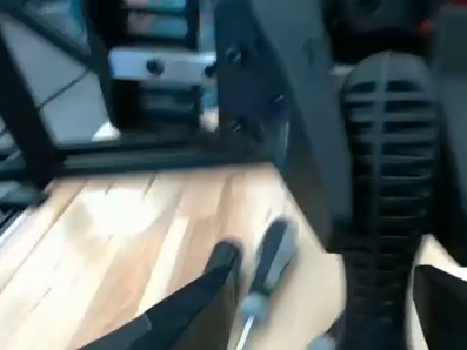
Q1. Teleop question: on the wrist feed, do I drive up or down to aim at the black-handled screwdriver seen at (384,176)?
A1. Up

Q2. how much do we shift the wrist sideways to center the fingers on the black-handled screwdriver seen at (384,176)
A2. Right: 0.010 m

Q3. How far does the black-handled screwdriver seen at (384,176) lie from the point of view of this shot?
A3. 0.081 m

